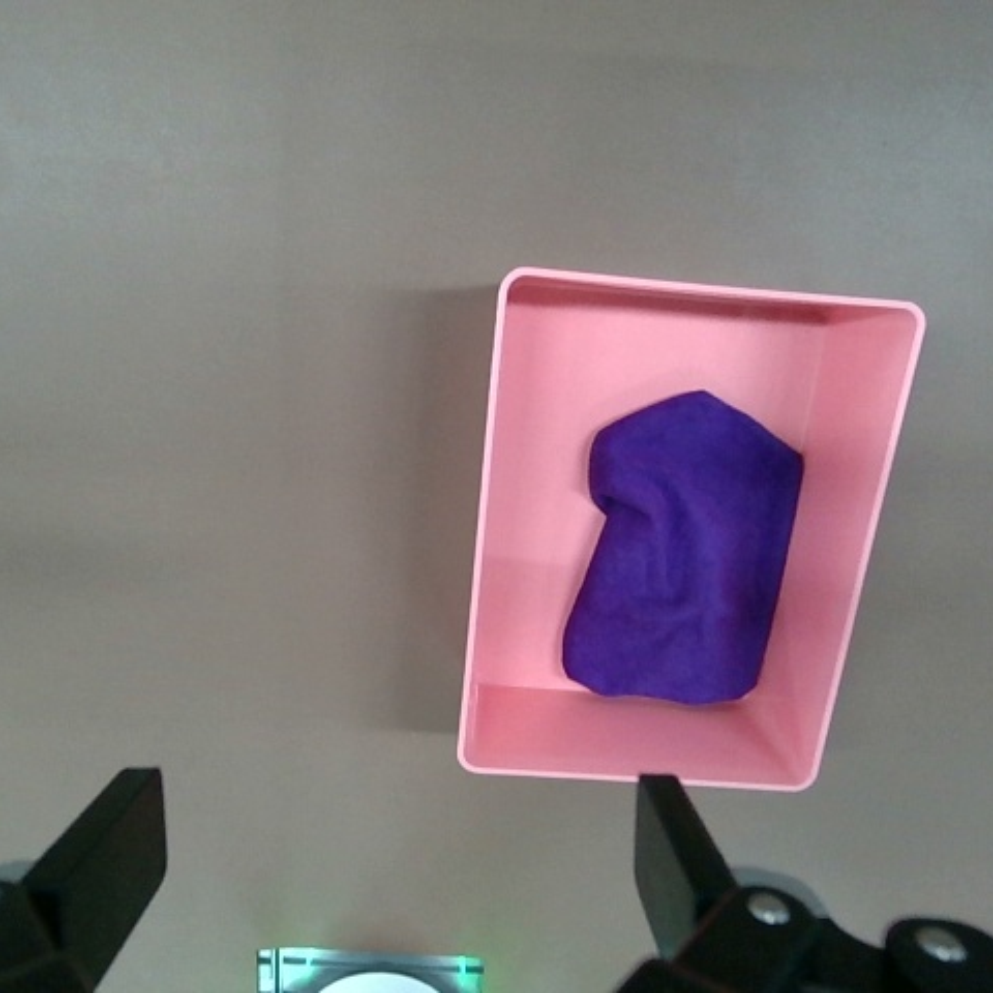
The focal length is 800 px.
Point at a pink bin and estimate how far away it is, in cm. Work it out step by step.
Pixel: (592, 350)
Edges: (478, 518), (867, 553)
Span in pixels = √((867 − 478)² + (553 − 518)²) = 391 px
Real span ≈ 25.7 cm
Depth = focal length × real span / span in pixels = 800 × 25.7 / 391 = 52.6 cm
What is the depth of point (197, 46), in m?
0.495
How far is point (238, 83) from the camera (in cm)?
50.1
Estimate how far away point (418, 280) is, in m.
0.537
